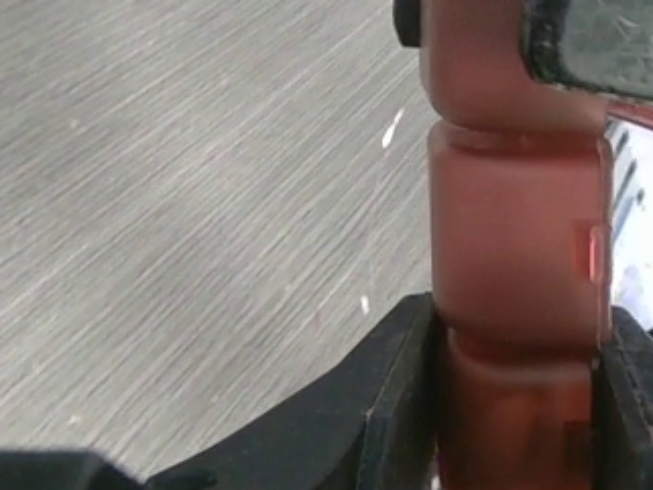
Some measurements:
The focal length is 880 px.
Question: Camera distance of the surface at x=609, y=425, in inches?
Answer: 3.7 in.

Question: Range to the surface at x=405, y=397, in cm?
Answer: 10.0 cm.

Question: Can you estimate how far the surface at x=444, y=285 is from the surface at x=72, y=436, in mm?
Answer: 202 mm.

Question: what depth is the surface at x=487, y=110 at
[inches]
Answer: 4.2 in.

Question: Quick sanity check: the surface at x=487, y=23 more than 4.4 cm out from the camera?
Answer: Yes.

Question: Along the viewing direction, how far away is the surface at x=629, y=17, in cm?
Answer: 9.1 cm.

